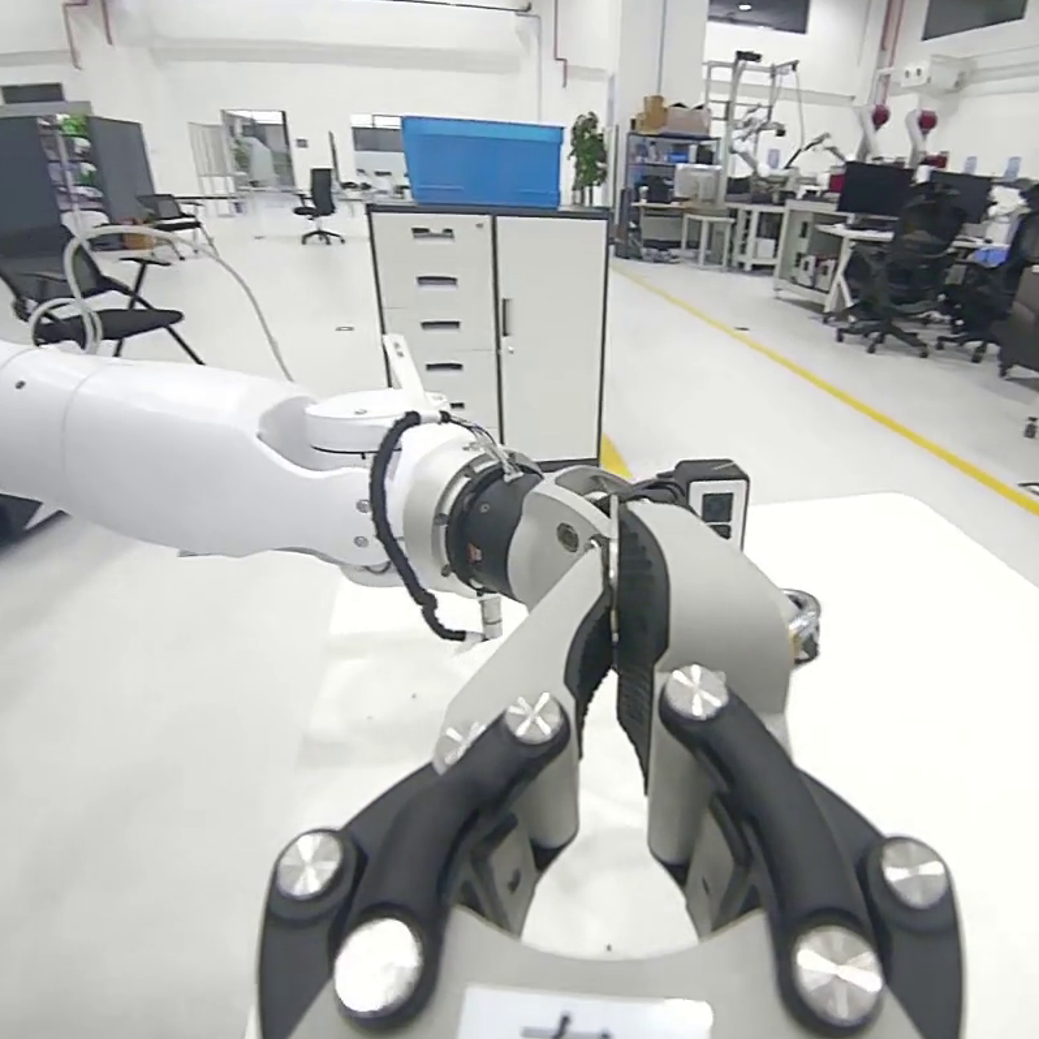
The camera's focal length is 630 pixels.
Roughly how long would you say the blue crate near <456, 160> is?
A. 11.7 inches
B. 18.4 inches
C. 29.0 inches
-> B. 18.4 inches
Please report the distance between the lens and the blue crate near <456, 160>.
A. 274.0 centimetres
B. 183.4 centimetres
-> B. 183.4 centimetres
